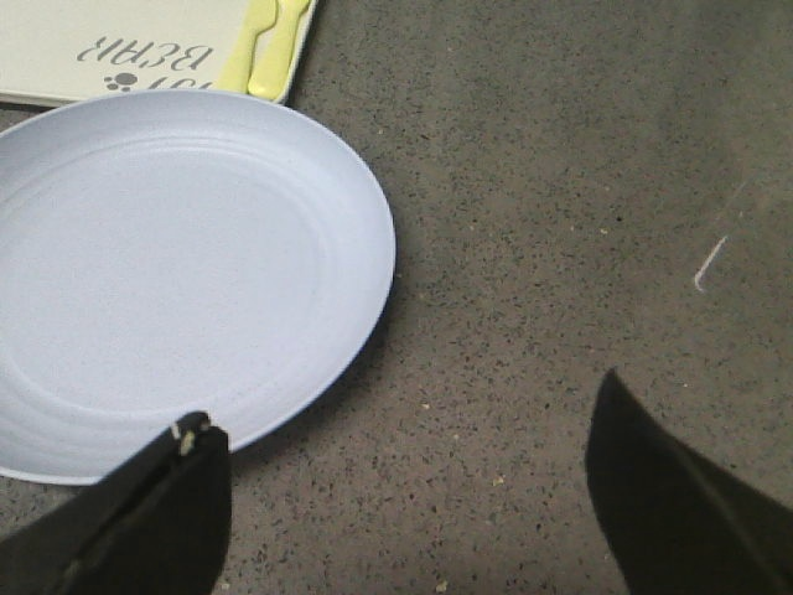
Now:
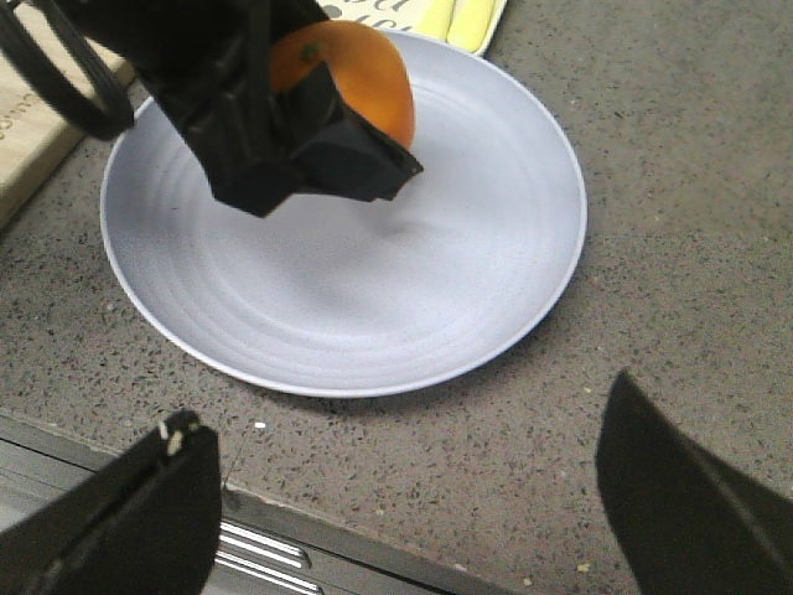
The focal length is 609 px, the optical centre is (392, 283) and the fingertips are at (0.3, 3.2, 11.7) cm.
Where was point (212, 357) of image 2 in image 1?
[15, 467]
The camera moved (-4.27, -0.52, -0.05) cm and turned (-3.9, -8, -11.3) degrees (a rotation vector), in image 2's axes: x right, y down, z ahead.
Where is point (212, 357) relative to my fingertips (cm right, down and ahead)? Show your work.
In image 1: (15, 467)
Lens distortion: small
With the camera's turn undone = (15, 467) rotated by (3.9, 8, 11.3) degrees = (106, 349)
Disparity in x = 106 − 212 = -106 px
Pixels from centre = 106 − 392 = -286 px
Depth = (focal length × move right − pixels from centre × move ahead) / disparity = (609 × (-4.27) − (-286) × (-0.05)) / (-106) = (-2600.43 − 14.3) / (-106) = -2614.73 / (-106) = 24.7 cm
Right of the camera = (x − centre x) × depth / focal length = (212 − 392) × 24.7 / 609 = -7.3 cm
Down from the camera = (y − centre y) × depth / focal length = (357 − 283) × 24.7 / 609 = 3.0 cm
Offset = (right, down, depth) − fingertips = (-7.3, 3.0, 24.7) − (0.3, 3.2, 11.7) = (-7.6, -0.2, 13.0) cm
Between the fingers? no
